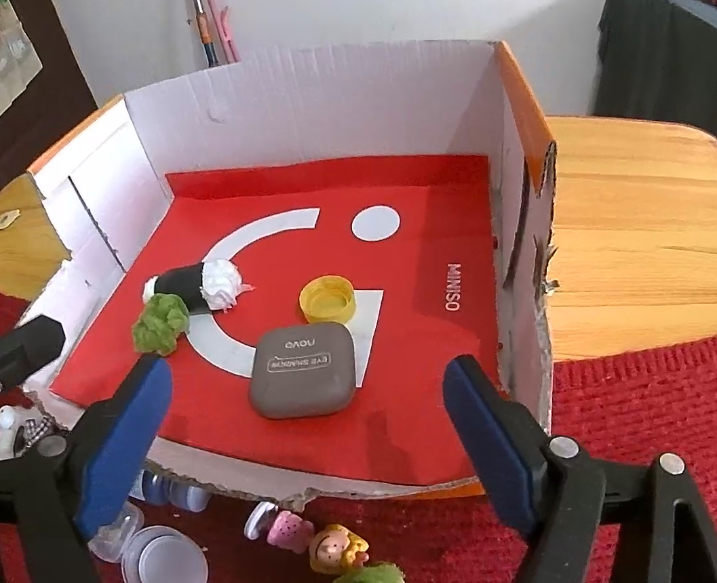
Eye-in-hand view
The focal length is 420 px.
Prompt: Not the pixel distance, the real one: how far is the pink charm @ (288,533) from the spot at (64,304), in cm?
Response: 20.3

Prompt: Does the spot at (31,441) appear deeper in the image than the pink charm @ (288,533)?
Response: Yes

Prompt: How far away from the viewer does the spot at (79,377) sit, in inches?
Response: 8.5

